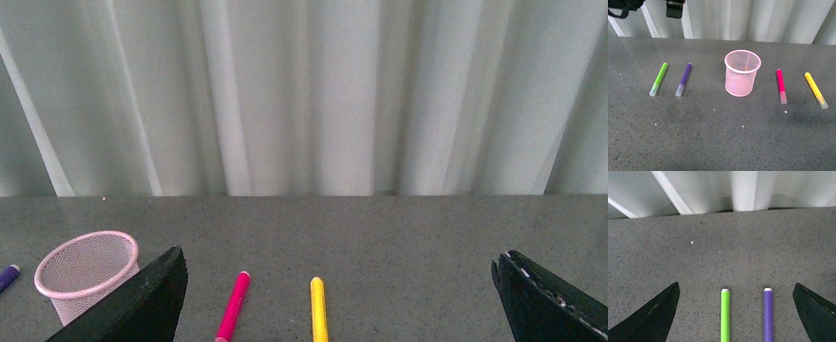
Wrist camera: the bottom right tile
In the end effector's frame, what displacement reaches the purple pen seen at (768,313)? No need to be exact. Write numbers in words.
right three inches / down five inches / forward three inches
